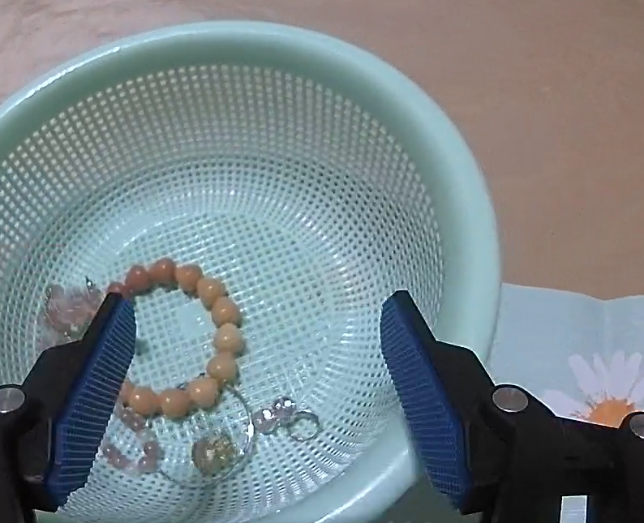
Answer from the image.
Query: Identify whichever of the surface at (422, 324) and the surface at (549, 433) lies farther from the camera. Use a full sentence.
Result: Out of the surface at (422, 324) and the surface at (549, 433), the one further from the camera is the surface at (422, 324).
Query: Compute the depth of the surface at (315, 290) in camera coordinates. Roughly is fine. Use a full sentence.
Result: The surface at (315, 290) lies at roughly 21 centimeters from the camera.
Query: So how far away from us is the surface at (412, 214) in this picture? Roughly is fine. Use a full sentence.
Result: From where the picture was taken, the surface at (412, 214) is about 18 centimeters away.
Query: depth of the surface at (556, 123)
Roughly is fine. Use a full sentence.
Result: The distance between the lens and the surface at (556, 123) is 27 centimeters.
